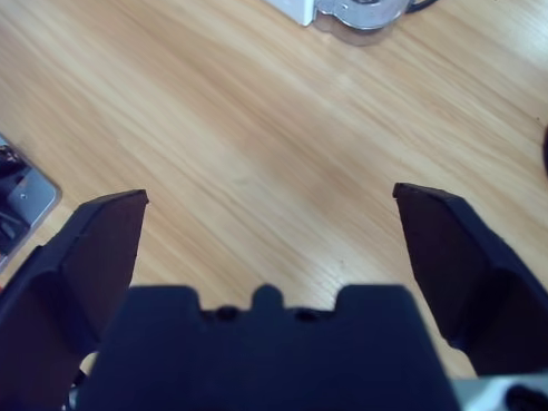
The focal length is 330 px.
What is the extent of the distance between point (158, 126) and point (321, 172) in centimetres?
16.2

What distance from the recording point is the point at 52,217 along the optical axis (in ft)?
1.03

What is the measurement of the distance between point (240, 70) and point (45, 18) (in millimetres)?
220

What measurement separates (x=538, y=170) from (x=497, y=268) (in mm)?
285

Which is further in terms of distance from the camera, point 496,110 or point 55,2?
point 55,2

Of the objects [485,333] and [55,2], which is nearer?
[485,333]

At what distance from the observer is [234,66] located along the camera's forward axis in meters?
0.32

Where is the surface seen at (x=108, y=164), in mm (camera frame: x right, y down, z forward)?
(-160, -40, 317)

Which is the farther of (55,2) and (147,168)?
(55,2)

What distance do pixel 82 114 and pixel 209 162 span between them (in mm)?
140

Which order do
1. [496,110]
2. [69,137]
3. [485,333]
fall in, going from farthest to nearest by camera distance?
[69,137] > [496,110] > [485,333]

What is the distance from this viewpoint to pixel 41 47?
336mm

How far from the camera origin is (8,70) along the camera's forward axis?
1.103ft

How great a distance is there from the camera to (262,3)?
0.33 meters

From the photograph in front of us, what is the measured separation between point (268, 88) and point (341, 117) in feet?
0.24

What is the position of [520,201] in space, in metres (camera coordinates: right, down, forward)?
(0.212, -0.004, 0.288)

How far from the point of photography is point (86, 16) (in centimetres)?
33.6

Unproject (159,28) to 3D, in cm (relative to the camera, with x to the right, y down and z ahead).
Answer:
(-11.4, -17.7, 32.9)

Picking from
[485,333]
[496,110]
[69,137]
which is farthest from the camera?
[69,137]

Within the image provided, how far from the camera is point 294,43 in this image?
31.8 centimetres

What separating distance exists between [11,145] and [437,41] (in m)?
0.42

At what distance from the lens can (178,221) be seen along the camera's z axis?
306 mm

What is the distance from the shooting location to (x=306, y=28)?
0.32 m
